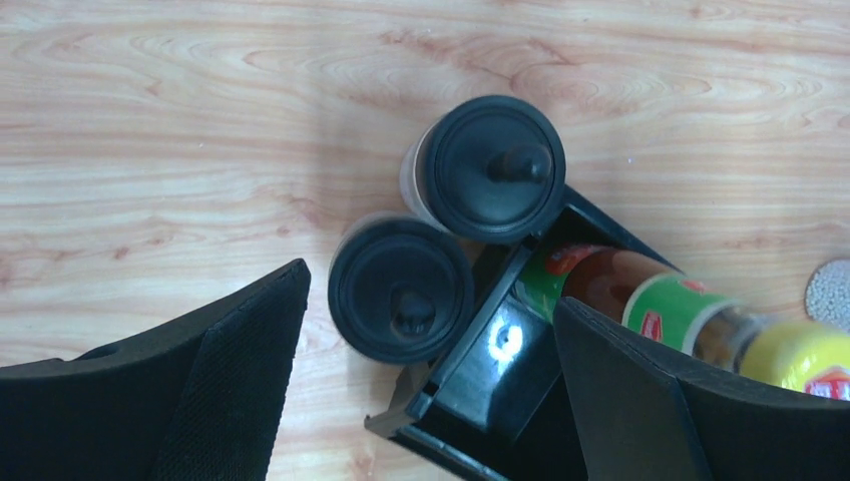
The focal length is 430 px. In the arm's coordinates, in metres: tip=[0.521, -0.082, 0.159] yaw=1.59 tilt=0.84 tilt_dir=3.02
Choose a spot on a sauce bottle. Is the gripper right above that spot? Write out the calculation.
Sauce bottle: pixel (786, 353)
Spot straight below the gripper: (430, 298)
Gap right in the image ≈ 0.090 m
Gap up in the image ≈ -0.009 m
Image right, in the arm's axes = (cos(yaw), sin(yaw)) = (cos(1.59), sin(1.59)) = (-0.019, 1.000)
Image up, in the arm's axes = (-sin(yaw), cos(yaw)) = (-1.000, -0.019)
Move = gap right * image right + gap up * image up = 0.090 * (-0.019, 1.000) + (-0.009) * (-1.000, -0.019) = (0.007, 0.090) m
Goal = tip + move = (0.521, -0.082) + (0.007, 0.090) = (0.528, 0.008) m
Distance to move = sqrt(0.007^2 + 0.090^2) = 0.090 m
Lined up (within 0.02 m)? 0.090 >= 0.02, so no
